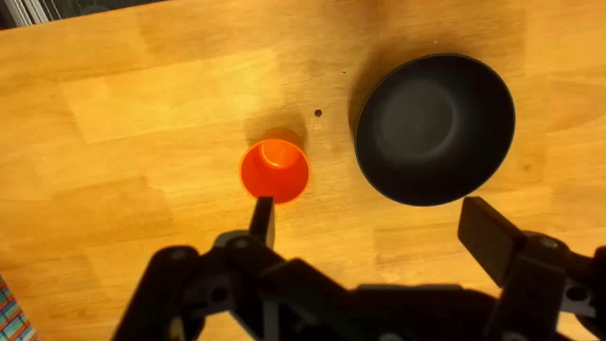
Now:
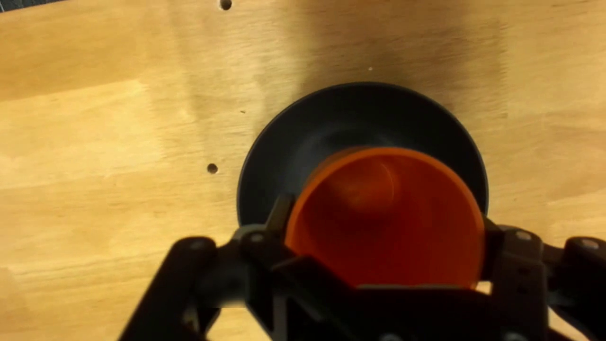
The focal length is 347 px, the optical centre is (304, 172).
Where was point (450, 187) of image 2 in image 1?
moved
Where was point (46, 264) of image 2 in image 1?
[190, 185]
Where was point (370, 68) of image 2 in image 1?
[435, 41]
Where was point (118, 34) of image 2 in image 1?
[259, 16]
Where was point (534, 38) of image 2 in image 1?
[548, 20]
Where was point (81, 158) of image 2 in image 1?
[223, 107]
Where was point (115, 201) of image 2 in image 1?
[246, 138]
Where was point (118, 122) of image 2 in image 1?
[253, 80]
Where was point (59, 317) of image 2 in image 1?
[196, 224]
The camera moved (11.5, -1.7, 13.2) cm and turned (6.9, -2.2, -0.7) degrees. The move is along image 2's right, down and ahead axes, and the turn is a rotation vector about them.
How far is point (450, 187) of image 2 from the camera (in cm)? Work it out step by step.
Same point in image 1: it moved, so can't triangulate
Depth ≈ 14.7 cm
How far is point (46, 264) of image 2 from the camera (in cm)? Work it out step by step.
Same point in image 1: (190, 185)
Lens distortion: small
With the camera's turn undone = (190, 185) rotated by (-6.9, 2.2, 0.7) degrees = (203, 226)
Shift in x = 203 − 46 = 157 px
Pixels from centre = 203 − 304 = -101 px
Depth = (focal length × move right − pixels from centre × move ahead) ÷ shift = (347 × 11.5 − (-101) × 13.2) ÷ 157 = (3990.5 − (-1333.2)) ÷ 157 = 5323.7 ÷ 157 = 33.9 cm
